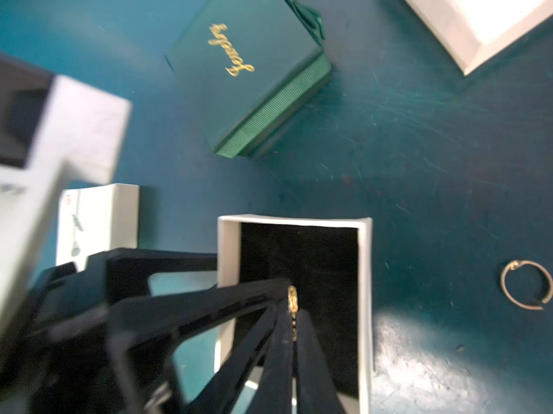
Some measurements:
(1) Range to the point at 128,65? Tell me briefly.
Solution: 9.7 in, roughly.
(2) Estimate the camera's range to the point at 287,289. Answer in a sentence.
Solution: The depth is 4.9 in.
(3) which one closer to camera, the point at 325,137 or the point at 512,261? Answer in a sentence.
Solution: The point at 512,261 sits closer.
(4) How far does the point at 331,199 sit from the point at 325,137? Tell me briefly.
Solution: Somewhere around 1.5 in.
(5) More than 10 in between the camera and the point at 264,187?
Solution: No
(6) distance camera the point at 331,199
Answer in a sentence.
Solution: It's about 5.8 in away.
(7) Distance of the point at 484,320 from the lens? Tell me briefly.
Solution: Somewhere near 4.4 in.
